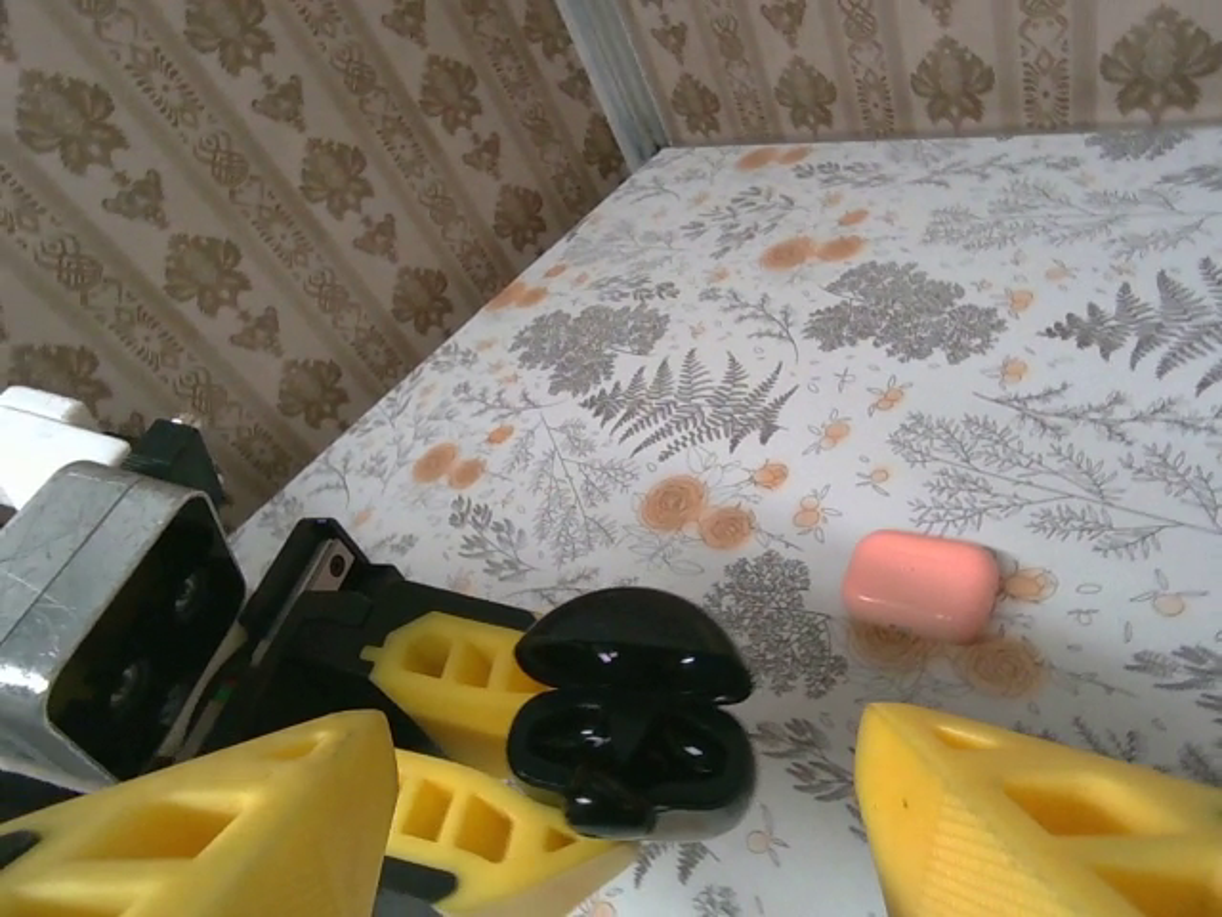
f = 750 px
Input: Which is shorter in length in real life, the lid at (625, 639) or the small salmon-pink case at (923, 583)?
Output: The lid.
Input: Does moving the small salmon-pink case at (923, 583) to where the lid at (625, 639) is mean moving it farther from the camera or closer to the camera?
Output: Closer.
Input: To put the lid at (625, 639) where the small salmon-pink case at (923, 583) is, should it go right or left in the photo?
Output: Right.
